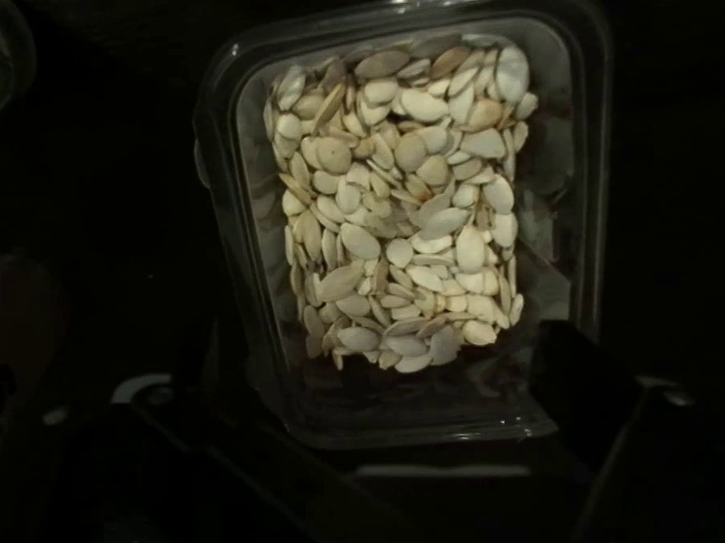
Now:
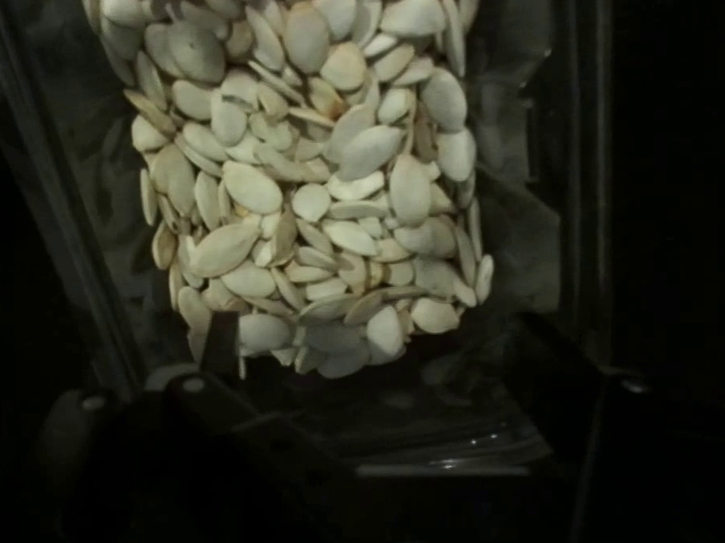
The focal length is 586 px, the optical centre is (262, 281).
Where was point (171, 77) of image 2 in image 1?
[314, 169]
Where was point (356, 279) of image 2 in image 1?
[427, 306]
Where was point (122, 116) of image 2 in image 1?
[273, 191]
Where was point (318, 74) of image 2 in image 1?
[414, 173]
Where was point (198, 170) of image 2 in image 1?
[324, 228]
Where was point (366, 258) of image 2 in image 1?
[435, 292]
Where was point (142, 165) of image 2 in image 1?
[286, 224]
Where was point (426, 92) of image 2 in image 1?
[486, 188]
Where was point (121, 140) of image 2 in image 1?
[273, 207]
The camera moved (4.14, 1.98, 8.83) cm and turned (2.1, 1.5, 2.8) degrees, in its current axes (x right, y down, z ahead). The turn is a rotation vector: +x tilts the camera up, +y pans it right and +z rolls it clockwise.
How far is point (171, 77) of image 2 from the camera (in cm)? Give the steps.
Match in image 1: (314, 169)
Lens distortion: small
With the camera's turn undone = (314, 169) rotated by (-2.1, -1.5, -2.8) degrees = (293, 189)
Disparity in x = 293 - 171 = 122 px
Pixels from centre = 293 - 262 = 31 px
Depth = (focal length * move right - pixels from centre * move ahead) / disparity = (586 * 4.14 - 31 * 8.83) / 122 = (2426.04 - 273.73) / 122 = 2152.31 / 122 = 17.6 cm
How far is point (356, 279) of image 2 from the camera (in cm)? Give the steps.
Match in image 1: (427, 306)
Lens distortion: small
With the camera's turn undone = (427, 306) rotated by (-2.1, -1.5, -2.8) degrees = (412, 320)
Disparity in x = 412 - 356 = 56 px
Pixels from centre = 412 - 262 = 150 px
Depth = (focal length * move right - pixels from centre * move ahead) / disparity = (586 * 4.14 - 150 * 8.83) / 56 = (2426.04 - 1324.5) / 56 = 1101.54 / 56 = 19.7 cm
